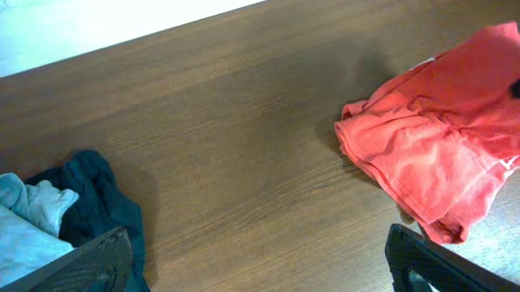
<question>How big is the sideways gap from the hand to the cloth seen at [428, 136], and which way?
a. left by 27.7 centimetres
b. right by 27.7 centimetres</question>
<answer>b.</answer>
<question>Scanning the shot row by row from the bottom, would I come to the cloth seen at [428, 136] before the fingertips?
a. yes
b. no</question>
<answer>b.</answer>
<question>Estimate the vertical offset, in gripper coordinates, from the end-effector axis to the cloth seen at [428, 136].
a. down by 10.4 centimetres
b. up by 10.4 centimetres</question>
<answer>a.</answer>
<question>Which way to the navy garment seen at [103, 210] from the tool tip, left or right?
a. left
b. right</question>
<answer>a.</answer>
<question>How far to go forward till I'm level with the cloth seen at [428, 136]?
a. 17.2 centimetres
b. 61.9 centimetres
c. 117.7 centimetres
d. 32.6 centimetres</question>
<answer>d.</answer>
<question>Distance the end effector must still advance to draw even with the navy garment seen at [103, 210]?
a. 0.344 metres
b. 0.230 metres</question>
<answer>b.</answer>
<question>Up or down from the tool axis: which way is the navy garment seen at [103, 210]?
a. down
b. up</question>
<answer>a.</answer>
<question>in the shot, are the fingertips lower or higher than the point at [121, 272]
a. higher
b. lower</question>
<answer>a.</answer>
